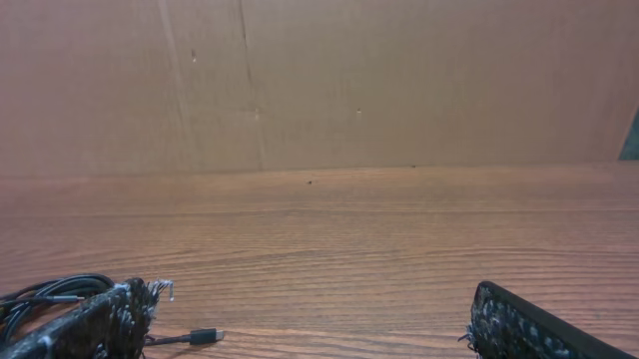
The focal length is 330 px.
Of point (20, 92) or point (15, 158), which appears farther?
point (15, 158)

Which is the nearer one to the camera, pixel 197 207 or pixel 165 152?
pixel 197 207

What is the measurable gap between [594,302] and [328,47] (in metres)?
0.483

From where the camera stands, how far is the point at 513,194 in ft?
1.623

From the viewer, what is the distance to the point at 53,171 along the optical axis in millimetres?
692

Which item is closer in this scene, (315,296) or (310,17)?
(315,296)

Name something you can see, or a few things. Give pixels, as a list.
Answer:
- cables [45, 292]

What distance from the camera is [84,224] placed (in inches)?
20.12

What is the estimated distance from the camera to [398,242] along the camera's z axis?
409mm

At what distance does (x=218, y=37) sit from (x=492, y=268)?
54.1 centimetres

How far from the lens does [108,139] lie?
65.2 centimetres

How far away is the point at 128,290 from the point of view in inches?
3.25

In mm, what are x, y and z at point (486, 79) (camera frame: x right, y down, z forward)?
(288, -167, 544)

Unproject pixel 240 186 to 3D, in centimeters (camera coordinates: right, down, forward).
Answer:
(-14.0, 1.7, 59.2)

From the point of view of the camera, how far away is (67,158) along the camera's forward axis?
0.677m

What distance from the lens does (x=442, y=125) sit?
0.581 metres

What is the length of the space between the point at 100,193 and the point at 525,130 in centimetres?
79.4

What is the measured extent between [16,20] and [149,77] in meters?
0.248
